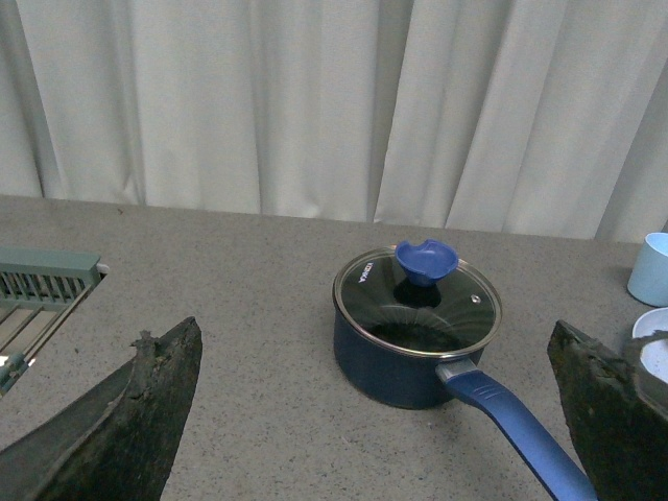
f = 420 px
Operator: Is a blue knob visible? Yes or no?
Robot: Yes.
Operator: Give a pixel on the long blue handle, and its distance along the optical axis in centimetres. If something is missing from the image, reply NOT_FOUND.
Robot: (513,428), 29 cm
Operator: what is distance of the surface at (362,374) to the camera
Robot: ~41 cm.
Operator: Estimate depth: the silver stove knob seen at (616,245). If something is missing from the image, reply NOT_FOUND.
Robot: NOT_FOUND
